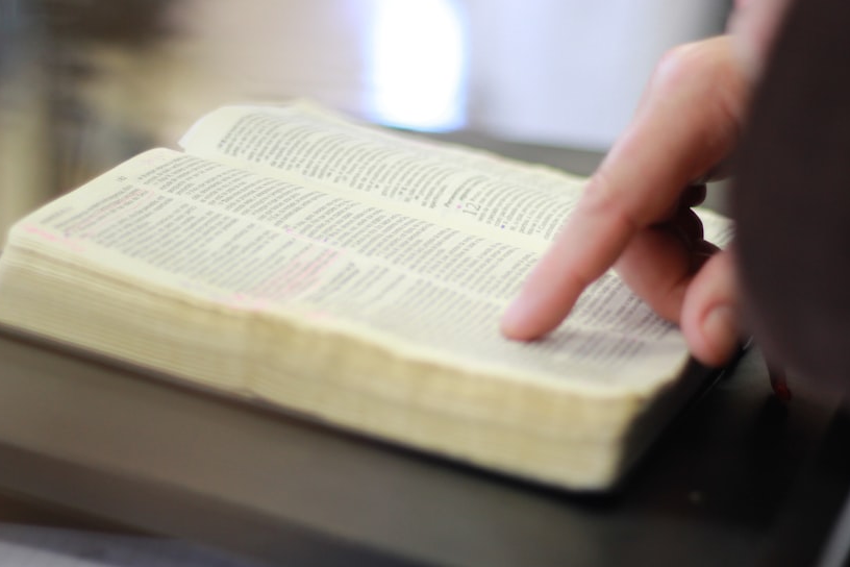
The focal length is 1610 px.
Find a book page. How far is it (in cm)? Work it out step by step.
Location: (341, 270)
Edge pixels: (28, 218), (684, 353)
Size in pixels = sqrt((684 - 28)^2 + (353 - 218)^2) = 670 px
Physical size ≈ 17.1 cm
Depth = focal length * physical size / size in pixels = 1610 * 17.1 / 670 = 41.1 cm
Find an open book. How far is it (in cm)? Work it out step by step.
Location: (348, 292)
Edge pixels: (25, 219), (702, 375)
Size in pixels = sqrt((702 - 25)^2 + (375 - 219)^2) = 695 px
Physical size ≈ 17.4 cm
Depth = focal length * physical size / size in pixels = 1610 * 17.4 / 695 = 40.3 cm
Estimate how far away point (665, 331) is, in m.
0.41
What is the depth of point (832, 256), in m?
0.29
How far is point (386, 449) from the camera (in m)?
0.37
